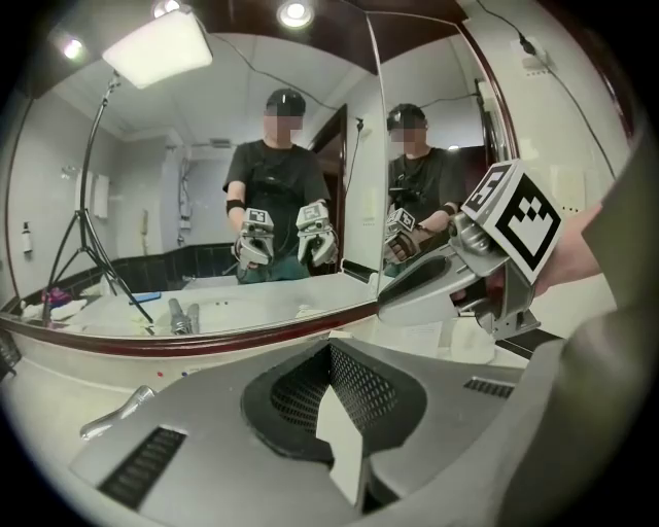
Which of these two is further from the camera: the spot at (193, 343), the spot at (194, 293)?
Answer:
the spot at (194, 293)
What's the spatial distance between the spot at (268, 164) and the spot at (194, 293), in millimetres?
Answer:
762 mm
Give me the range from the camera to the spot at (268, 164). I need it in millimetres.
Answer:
677 mm
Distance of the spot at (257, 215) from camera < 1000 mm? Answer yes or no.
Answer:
yes
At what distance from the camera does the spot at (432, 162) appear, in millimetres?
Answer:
594 mm
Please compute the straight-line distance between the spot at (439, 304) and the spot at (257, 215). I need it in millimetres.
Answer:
498 mm
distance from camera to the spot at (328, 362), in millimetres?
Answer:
99 mm
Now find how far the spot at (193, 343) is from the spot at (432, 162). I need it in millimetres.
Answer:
1046 mm
